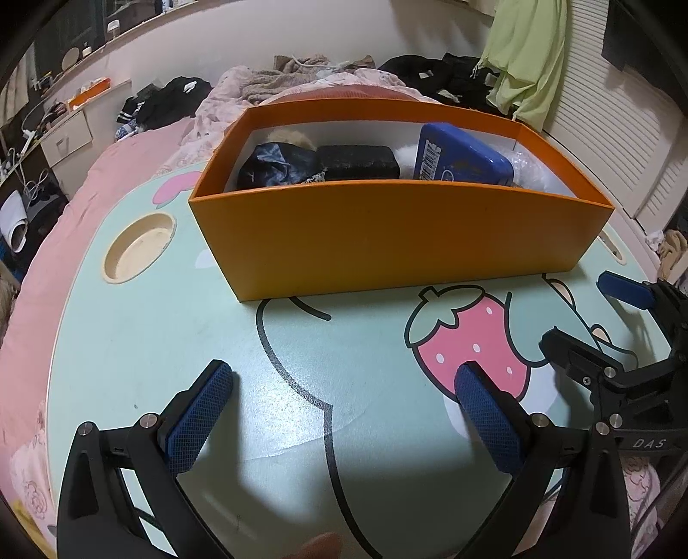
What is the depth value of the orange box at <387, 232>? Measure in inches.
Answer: 4.5 inches.
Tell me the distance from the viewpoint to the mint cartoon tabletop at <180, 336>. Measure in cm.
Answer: 13.4 centimetres.
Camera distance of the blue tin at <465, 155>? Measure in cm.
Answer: 13.3 centimetres.
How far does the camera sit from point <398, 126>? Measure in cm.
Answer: 18.1 centimetres.
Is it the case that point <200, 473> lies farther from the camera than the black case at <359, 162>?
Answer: Nope.
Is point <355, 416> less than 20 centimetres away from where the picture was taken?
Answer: Yep.
